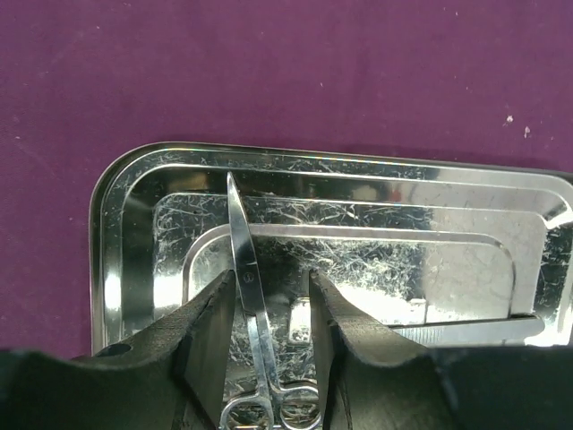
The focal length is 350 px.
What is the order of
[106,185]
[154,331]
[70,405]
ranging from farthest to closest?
[106,185]
[154,331]
[70,405]

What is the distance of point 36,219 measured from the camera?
151 millimetres

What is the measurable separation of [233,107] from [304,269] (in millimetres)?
80

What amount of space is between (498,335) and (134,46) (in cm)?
22.5

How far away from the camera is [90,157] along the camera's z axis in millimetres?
149

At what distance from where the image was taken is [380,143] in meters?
0.164

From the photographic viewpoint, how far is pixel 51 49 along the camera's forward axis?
141 mm

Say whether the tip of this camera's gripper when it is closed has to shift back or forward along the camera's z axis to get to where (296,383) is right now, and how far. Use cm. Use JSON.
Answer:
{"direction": "forward", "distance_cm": 2.3}

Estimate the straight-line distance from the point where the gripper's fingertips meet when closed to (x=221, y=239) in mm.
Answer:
28

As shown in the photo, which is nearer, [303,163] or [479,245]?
[303,163]

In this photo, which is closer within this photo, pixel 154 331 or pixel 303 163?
pixel 154 331

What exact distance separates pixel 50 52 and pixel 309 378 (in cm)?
18.5

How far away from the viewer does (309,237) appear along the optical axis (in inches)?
6.34

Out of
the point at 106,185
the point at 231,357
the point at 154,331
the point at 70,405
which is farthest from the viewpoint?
the point at 231,357

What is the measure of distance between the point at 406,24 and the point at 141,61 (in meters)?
0.118

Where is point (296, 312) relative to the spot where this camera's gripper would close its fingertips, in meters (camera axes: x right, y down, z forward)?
(0.010, 0.020, 0.018)

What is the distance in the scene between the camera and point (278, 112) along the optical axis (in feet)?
0.512

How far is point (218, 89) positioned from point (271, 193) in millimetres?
51

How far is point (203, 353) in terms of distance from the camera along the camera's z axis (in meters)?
0.088

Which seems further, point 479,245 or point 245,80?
point 479,245

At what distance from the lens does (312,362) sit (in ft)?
0.563

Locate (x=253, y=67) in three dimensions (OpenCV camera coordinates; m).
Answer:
(-0.017, -0.065, 0.152)

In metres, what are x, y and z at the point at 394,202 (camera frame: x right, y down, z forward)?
(0.048, -0.008, 0.165)

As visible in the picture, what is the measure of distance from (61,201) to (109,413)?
0.132 metres

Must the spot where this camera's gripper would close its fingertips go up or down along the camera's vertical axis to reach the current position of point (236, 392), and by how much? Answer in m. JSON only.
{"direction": "down", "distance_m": 0.060}

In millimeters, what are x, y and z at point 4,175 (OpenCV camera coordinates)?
(-122, -18, 146)

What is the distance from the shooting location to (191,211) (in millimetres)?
152
